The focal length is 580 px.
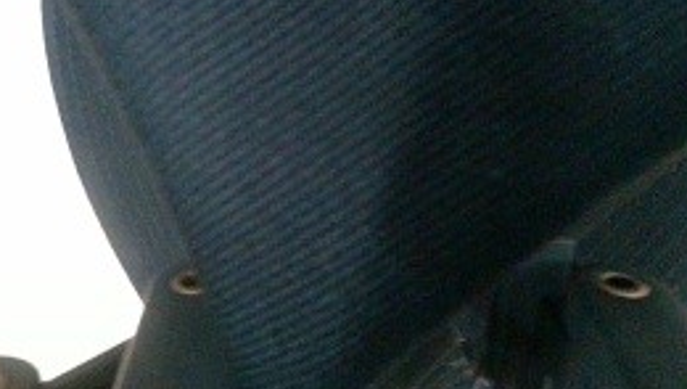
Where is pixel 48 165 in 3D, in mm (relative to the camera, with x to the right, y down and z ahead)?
(-108, -11, 204)

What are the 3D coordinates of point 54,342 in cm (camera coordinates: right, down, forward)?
(-10.8, 5.5, 21.1)

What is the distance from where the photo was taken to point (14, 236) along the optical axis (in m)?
0.208

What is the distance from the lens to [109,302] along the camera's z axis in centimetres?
20.8

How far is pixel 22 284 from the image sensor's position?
0.210 meters

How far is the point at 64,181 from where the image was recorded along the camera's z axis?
0.204 metres

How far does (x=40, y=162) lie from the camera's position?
8.05 inches

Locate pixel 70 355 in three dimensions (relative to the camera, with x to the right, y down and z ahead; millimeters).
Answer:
(-102, 60, 211)

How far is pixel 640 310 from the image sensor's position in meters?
0.073

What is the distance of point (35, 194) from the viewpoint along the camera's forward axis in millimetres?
206

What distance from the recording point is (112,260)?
0.677 feet

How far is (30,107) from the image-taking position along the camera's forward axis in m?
0.203

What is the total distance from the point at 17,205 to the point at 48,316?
0.043m
